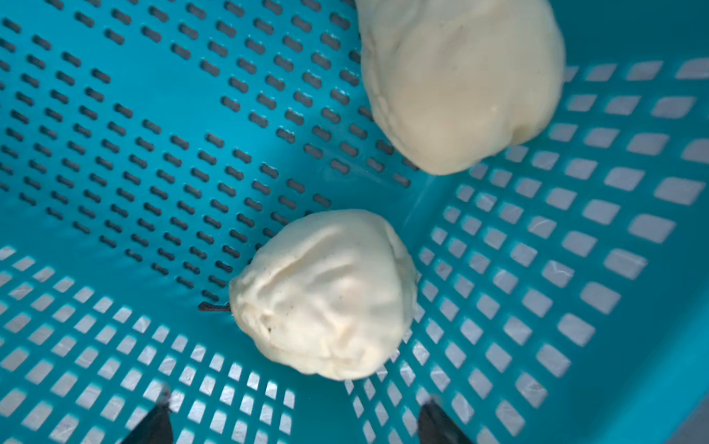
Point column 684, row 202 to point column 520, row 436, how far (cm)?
Somewhere around 7.2 cm.
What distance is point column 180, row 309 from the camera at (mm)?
175 mm.
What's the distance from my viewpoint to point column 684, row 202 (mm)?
Looks like 104 mm.
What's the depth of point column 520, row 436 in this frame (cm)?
Looks like 11.0 cm.
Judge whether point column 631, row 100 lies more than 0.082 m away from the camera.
Yes
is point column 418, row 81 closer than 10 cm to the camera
No
